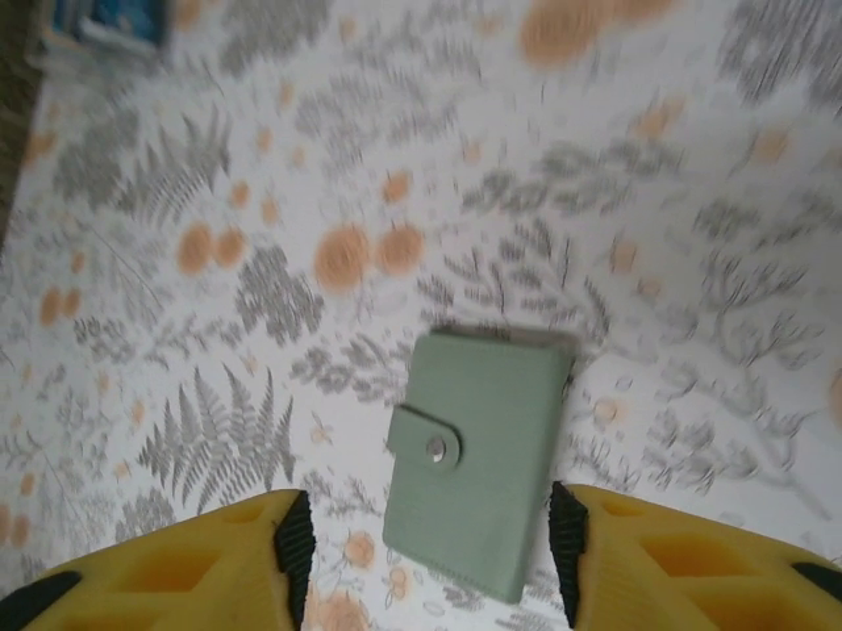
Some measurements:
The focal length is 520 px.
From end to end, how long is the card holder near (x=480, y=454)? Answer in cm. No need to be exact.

Judging from the image, the card holder near (x=480, y=454) is about 11 centimetres long.

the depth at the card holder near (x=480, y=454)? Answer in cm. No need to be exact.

In this image, the depth of the card holder near (x=480, y=454) is roughly 22 centimetres.

